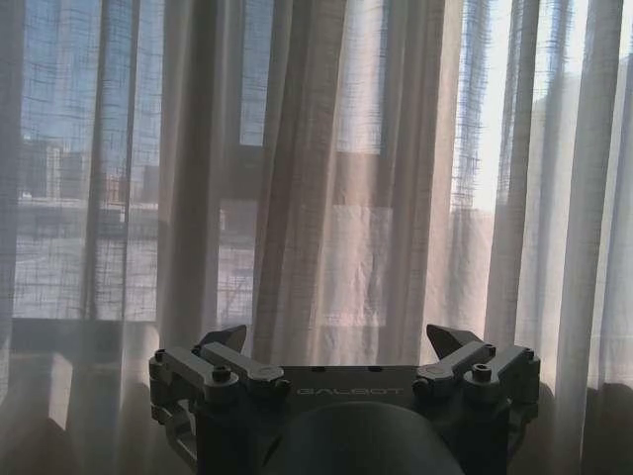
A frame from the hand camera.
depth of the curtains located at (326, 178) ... 75.3 cm
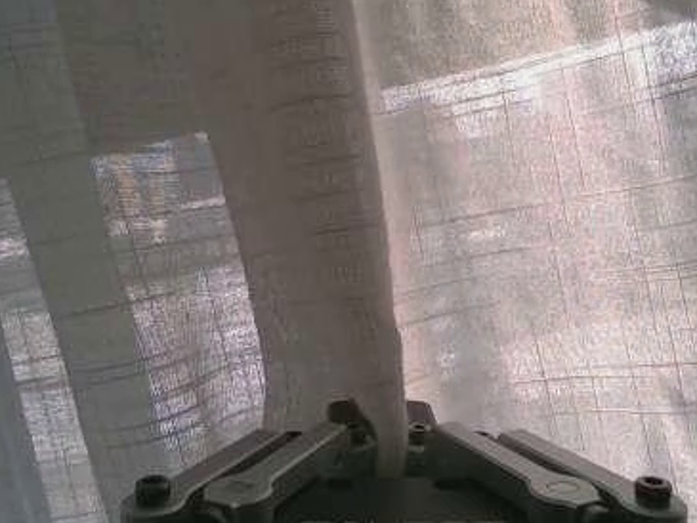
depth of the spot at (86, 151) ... 21.8 cm
